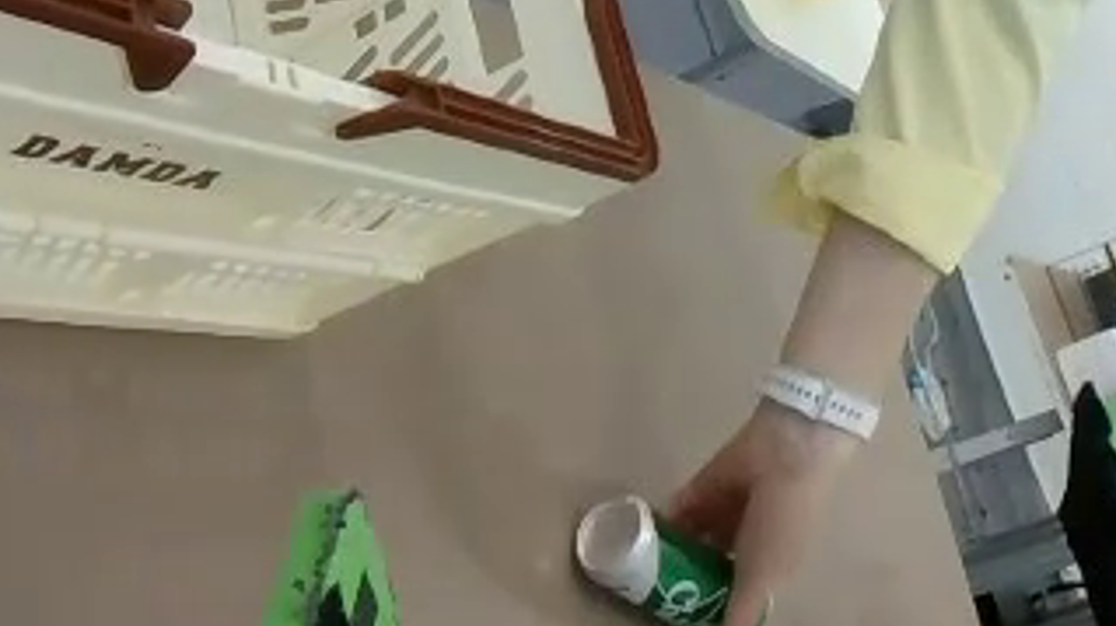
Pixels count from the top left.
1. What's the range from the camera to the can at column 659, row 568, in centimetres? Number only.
66.6
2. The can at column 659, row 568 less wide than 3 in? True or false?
true
